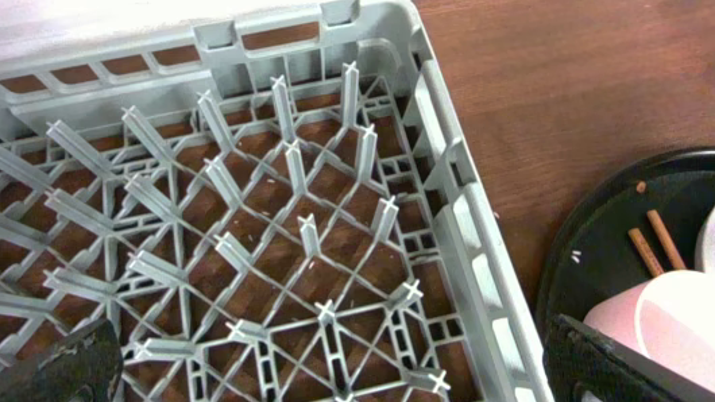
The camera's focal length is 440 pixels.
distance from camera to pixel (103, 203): 14 in
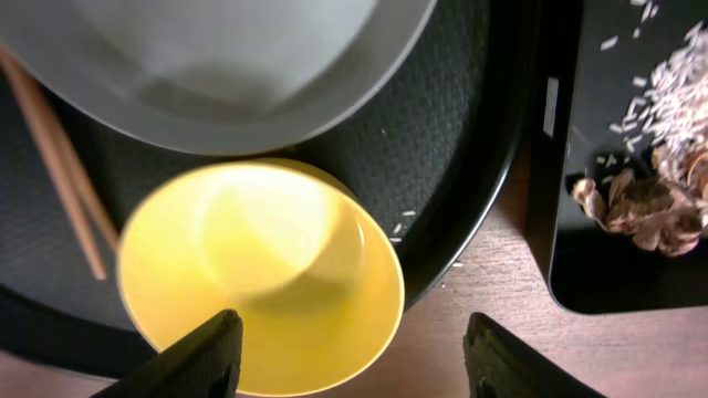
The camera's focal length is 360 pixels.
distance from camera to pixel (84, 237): 7 in
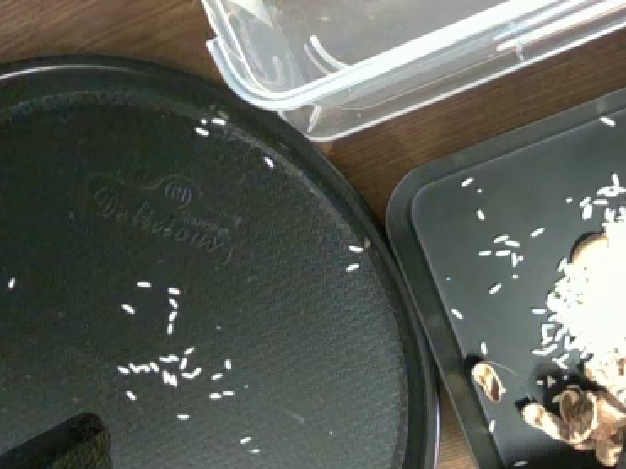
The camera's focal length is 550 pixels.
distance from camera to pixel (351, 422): 11 in
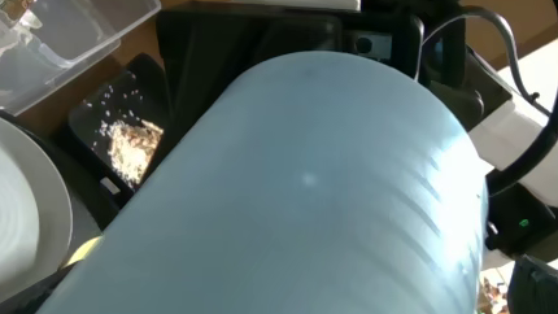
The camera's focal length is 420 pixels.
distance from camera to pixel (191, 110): 5 in
